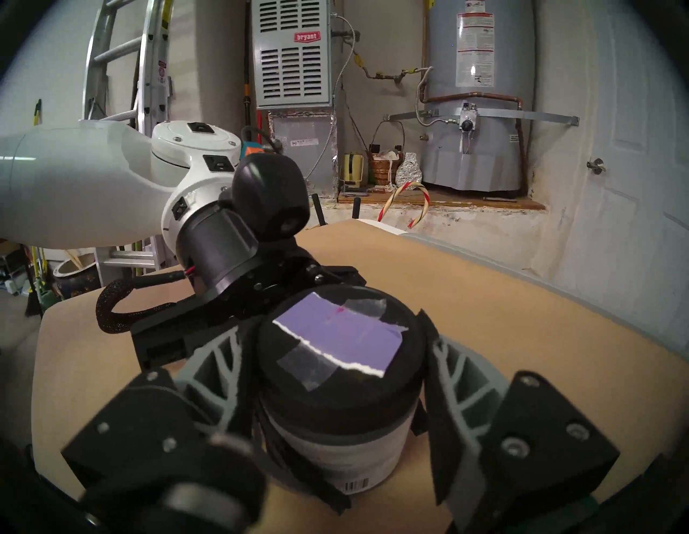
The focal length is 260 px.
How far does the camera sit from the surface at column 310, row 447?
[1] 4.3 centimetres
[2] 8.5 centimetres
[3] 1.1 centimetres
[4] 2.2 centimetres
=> 2
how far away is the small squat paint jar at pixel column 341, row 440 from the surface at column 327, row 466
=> 2.6 centimetres
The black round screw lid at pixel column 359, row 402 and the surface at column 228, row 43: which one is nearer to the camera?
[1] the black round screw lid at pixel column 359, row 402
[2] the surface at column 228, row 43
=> 1
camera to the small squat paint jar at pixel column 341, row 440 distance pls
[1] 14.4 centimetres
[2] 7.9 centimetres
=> 2
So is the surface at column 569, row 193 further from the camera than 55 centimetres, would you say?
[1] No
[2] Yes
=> 2
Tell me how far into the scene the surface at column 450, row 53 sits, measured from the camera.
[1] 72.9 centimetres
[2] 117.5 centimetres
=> 2
